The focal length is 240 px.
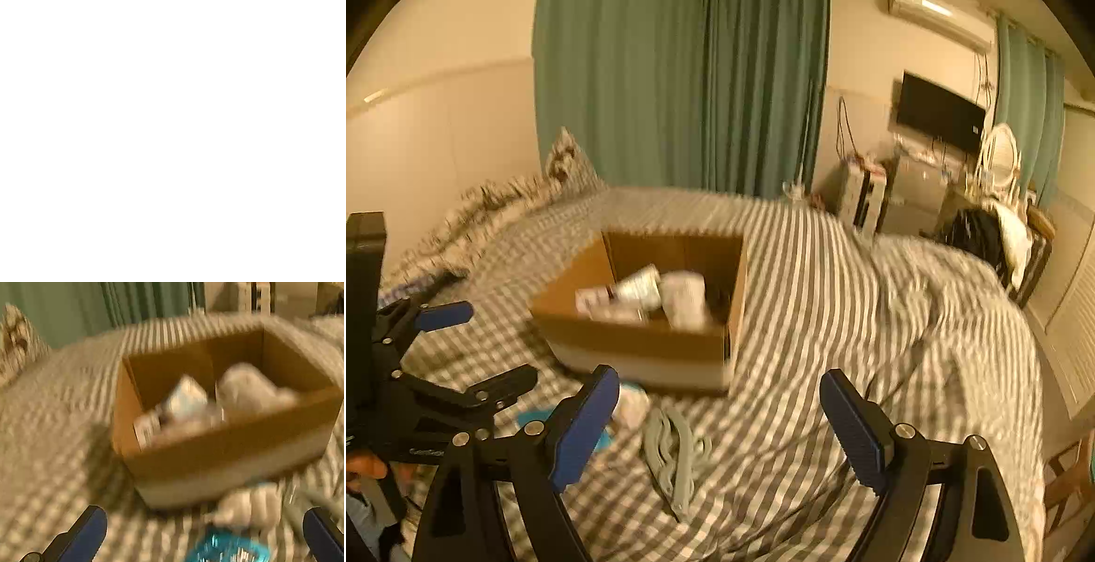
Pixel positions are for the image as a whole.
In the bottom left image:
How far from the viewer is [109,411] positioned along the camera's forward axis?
0.408 m

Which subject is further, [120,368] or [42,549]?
[120,368]

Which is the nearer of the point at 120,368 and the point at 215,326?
the point at 120,368

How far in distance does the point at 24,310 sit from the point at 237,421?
117.4 cm

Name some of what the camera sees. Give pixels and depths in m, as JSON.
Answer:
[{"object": "half-filled cardboard box", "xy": [229, 446], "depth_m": 0.191}, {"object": "checked bed", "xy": [31, 455], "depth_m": 0.259}]

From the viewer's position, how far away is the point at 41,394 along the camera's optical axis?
1.447 ft

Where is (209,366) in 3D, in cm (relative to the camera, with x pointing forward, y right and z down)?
(35.1, 5.5, -8.4)

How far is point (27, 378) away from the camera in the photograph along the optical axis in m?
0.498

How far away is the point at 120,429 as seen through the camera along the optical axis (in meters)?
0.215

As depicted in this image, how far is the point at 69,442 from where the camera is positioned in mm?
295

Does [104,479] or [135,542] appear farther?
[104,479]

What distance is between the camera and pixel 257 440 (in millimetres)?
194

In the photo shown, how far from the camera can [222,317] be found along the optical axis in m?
0.638

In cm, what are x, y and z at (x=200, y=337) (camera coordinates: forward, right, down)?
(32.7, 3.8, -12.0)

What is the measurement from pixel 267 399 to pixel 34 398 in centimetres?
42.0

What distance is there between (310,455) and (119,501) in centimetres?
21.6

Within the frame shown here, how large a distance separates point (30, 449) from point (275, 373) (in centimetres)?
35.4

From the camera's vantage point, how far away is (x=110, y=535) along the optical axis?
0.638 ft
